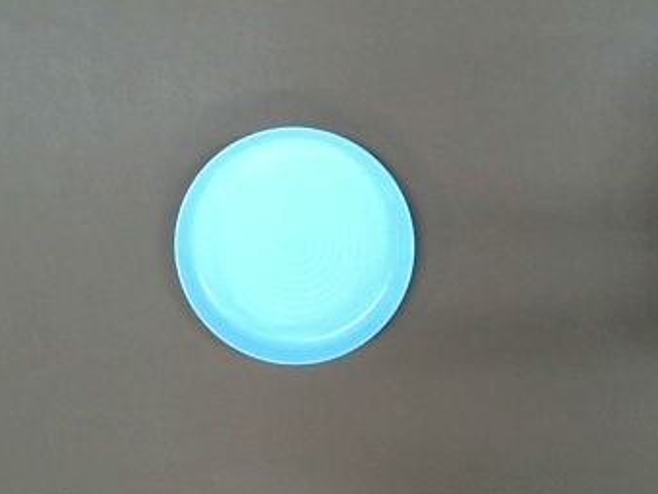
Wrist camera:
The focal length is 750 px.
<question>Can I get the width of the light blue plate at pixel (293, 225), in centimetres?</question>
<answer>Width-wise, the light blue plate at pixel (293, 225) comes in at 18.5 centimetres.</answer>
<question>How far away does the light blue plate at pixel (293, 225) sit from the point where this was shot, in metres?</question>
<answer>The depth of the light blue plate at pixel (293, 225) is 0.594 metres.</answer>
